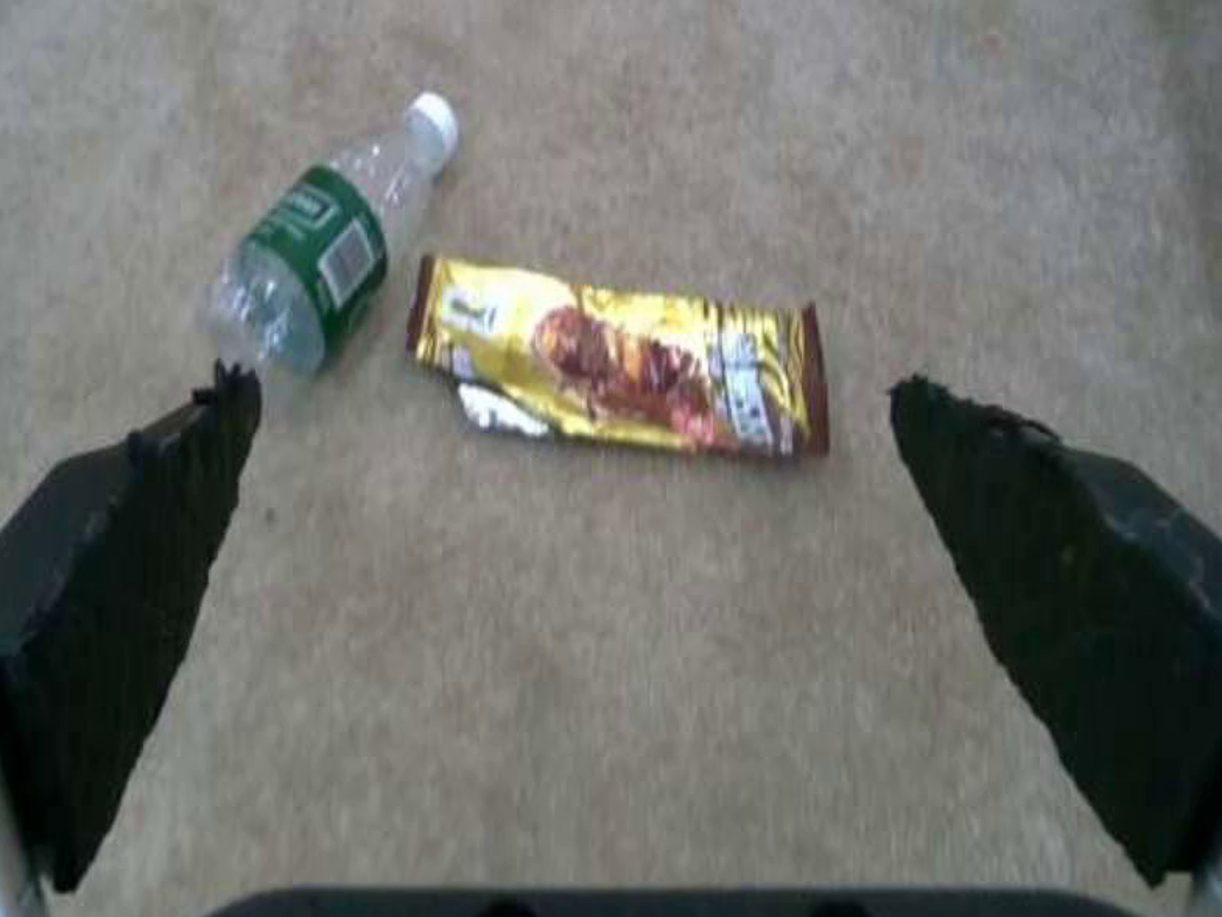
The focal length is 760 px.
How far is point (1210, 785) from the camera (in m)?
0.073
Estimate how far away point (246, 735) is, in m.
0.307
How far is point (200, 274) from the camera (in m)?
0.439
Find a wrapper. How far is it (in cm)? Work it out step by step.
Location: (618, 360)
Edge pixels: (407, 336), (827, 393)
Size in the image = √((827 - 407)² + (393 - 336)²) = 424 px
True size ≈ 20.8 cm
Distance from the camera = focal length × true size / size in the image = 760 × 20.8 / 424 = 37.3 cm
